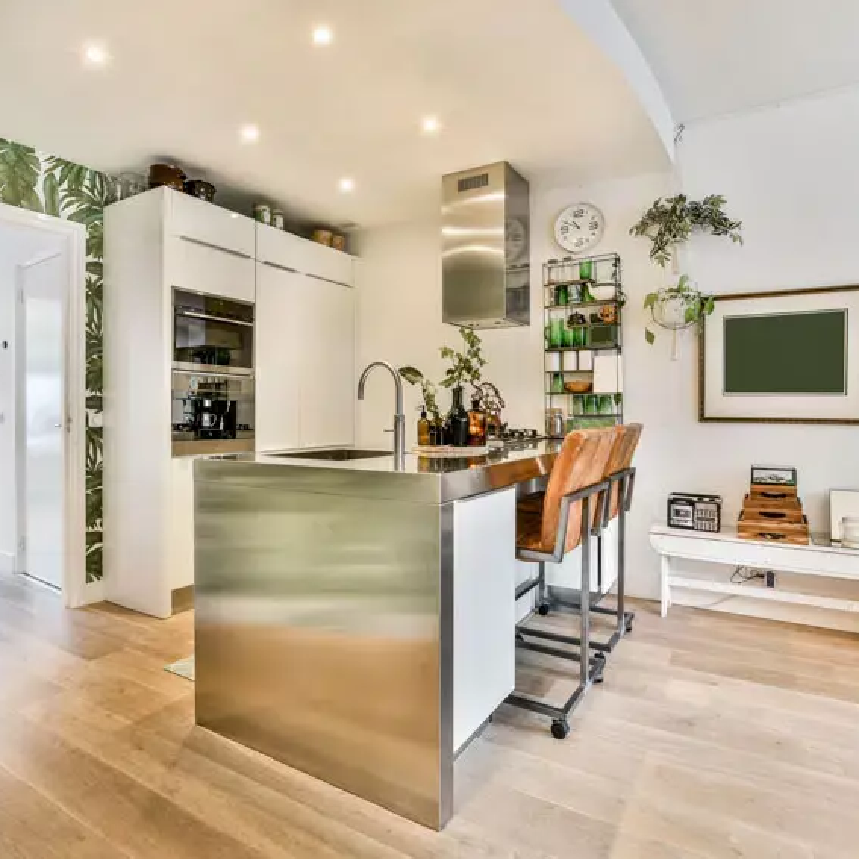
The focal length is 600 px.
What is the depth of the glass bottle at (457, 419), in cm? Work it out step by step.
Edges: (457, 385), (457, 446)
Physical size ≈ 23.9 cm
Size in pixels = 446 - 385 = 61 px
Distance = focal length · physical size / size in pixels = 600 · 23.9 / 61 = 235.1 cm
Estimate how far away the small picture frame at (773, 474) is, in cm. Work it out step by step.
Edges: (750, 474), (797, 477)
Physical size ≈ 25.3 cm
Size in pixels = √((797 - 750)² + (477 - 474)²) = 47 px
Distance = focal length · physical size / size in pixels = 600 · 25.3 / 47 = 323.0 cm
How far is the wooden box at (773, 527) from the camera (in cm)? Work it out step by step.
Edges: (736, 524), (809, 530)
Physical size ≈ 37.3 cm
Size in pixels = √((809 - 736)² + (530 - 524)²) = 73 px
Distance = focal length · physical size / size in pixels = 600 · 37.3 / 73 = 306.6 cm
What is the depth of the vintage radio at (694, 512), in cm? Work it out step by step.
Edges: (666, 512), (721, 512)
Physical size ≈ 30.5 cm
Size in pixels = 721 - 666 = 55 px
Distance = focal length · physical size / size in pixels = 600 · 30.5 / 55 = 332.7 cm
